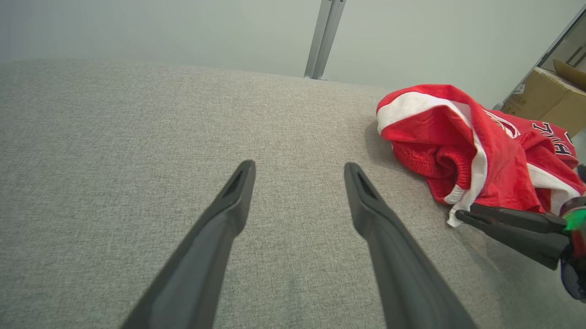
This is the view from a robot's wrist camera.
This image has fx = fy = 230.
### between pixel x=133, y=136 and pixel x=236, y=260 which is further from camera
pixel x=133, y=136

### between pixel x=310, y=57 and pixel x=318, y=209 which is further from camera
pixel x=310, y=57

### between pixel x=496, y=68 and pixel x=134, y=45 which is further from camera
pixel x=496, y=68

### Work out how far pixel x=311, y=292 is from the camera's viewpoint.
164 mm

